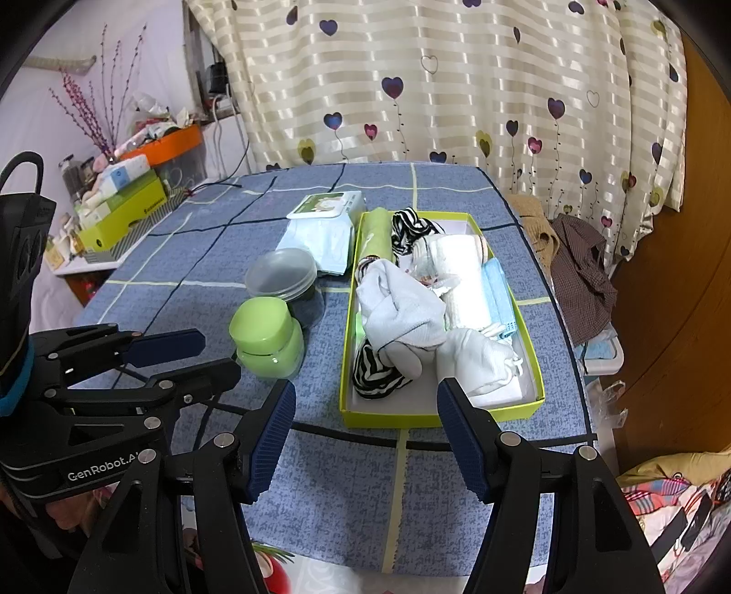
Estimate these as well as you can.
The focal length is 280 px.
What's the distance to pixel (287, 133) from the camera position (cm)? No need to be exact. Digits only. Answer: 64
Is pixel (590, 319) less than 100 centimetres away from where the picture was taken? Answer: yes
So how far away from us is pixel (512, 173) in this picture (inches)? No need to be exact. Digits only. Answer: 25
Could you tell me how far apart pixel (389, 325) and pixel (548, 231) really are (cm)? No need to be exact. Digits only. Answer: 51
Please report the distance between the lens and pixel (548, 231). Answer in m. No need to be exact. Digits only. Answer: 0.50
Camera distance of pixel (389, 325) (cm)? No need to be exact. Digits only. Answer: 20
